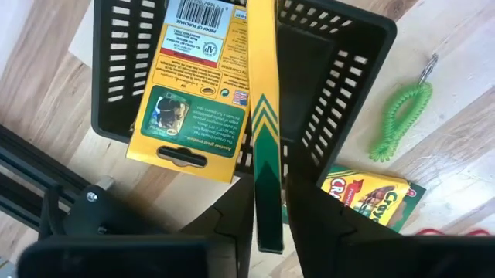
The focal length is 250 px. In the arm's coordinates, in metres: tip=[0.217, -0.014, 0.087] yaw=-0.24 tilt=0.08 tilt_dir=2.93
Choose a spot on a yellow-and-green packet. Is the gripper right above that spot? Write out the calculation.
Yellow-and-green packet: pixel (262, 147)
Spot straight below the gripper: (272, 184)
Error right in the image ≈ -0.004 m
Error up in the image ≈ 0.023 m
Image right, in the arm's axes = (cos(yaw), sin(yaw)) = (cos(-0.24), sin(-0.24)) = (0.971, -0.238)
Image up, in the arm's axes = (-sin(yaw), cos(yaw)) = (0.238, 0.971)
Move = error right · image right + error up · image up = -0.004 · (0.971, -0.238) + 0.023 · (0.238, 0.971) = (0.002, 0.023) m
Target = tip + move = (0.217, -0.014) + (0.002, 0.023) = (0.219, 0.009) m
Length of the move = √(0.002² + 0.023²) = 0.023 m
Lined up (within 0.02 m)? 0.023 ≥ 0.02, so no
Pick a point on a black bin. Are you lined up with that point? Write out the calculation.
Black bin: pixel (341, 46)
Spot straight below the gripper: (272, 184)
Error right in the image ≈ 0.045 m
Error up in the image ≈ 0.057 m
Image right, in the arm's axes = (cos(yaw), sin(yaw)) = (cos(-0.24), sin(-0.24)) = (0.971, -0.238)
Image up, in the arm's axes = (-sin(yaw), cos(yaw)) = (0.238, 0.971)
Move = error right · image right + error up · image up = 0.045 · (0.971, -0.238) + 0.057 · (0.238, 0.971) = (0.057, 0.045) m
Target = tip + move = (0.217, -0.014) + (0.057, 0.045) = (0.274, 0.031) m
Length of the move = √(0.057² + 0.045²) = 0.073 m
Lined up (within 0.02 m)? 0.073 ≥ 0.02, so no
